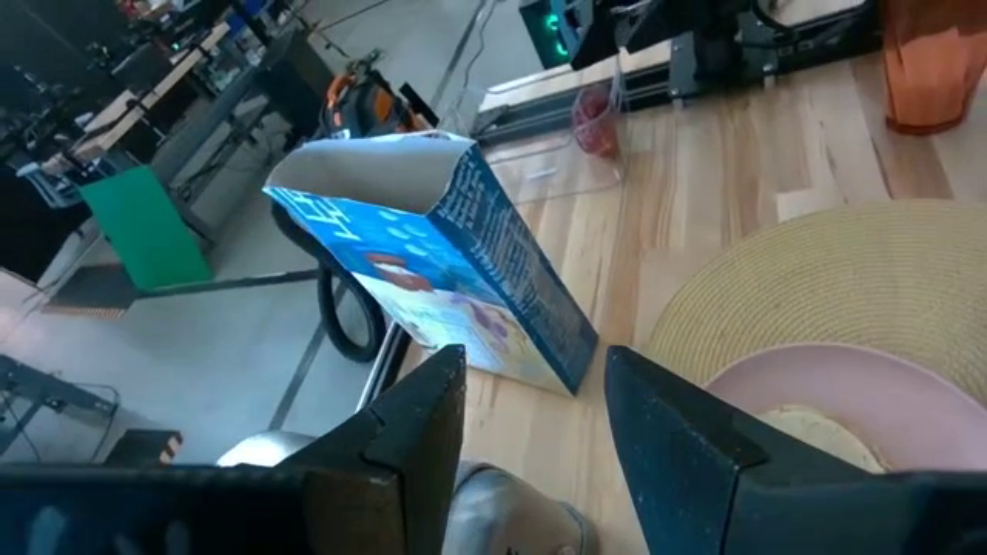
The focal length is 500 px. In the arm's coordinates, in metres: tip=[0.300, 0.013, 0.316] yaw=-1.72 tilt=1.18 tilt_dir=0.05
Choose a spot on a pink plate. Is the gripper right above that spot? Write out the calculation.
Pink plate: pixel (902, 409)
Where the gripper would land: below the picture
Error right in the picture ≈ 0.148 m
Error up in the picture ≈ 0.115 m
Picture right, in the arm's axes = (cos(yaw), sin(yaw)) = (cos(-1.72), sin(-1.72)) = (-0.149, -0.989)
Picture up, in the arm's axes = (-sin(yaw), cos(yaw)) = (0.989, -0.149)
Move = error right × picture right + error up × picture up = 0.148 × (-0.149, -0.989) + 0.115 × (0.989, -0.149) = (0.092, -0.164) m
Goal = tip + move = (0.300, 0.013) + (0.092, -0.164) = (0.392, -0.151) m
Length of the move = √(0.092² + (-0.164)²) = 0.188 m
Lined up (within 0.02 m)? 0.188 ≥ 0.02, so no
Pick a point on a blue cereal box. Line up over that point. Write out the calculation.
Blue cereal box: pixel (398, 199)
Where the gripper would land: below the picture
Error right in the picture ≈ -0.113 m
Error up in the picture ≈ 0.206 m
Picture right, in the arm's axes = (cos(yaw), sin(yaw)) = (cos(-1.72), sin(-1.72)) = (-0.149, -0.989)
Picture up, in the arm's axes = (-sin(yaw), cos(yaw)) = (0.989, -0.149)
Move = error right × picture right + error up × picture up = -0.113 × (-0.149, -0.989) + 0.206 × (0.989, -0.149) = (0.221, 0.081) m
Goal = tip + move = (0.300, 0.013) + (0.221, 0.081) = (0.521, 0.094) m
Length of the move = √(0.221² + 0.081²) = 0.235 m
Already lined up (within 0.02 m)? 0.235 ≥ 0.02, so no
